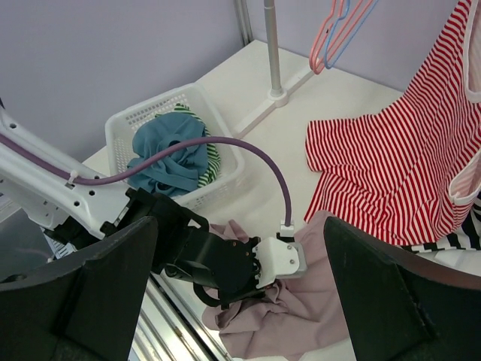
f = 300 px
1. I need to line up with the mauve garment @ (x=297, y=319). How far sideways?
(1) left 3.5 inches
(2) right 3.5 inches
2
2. How far is the mauve garment @ (x=297, y=319) in front of your fingers, counting only the gripper's forward direction?
(1) 7.7 inches
(2) 2.2 inches
(3) 4.1 inches
2
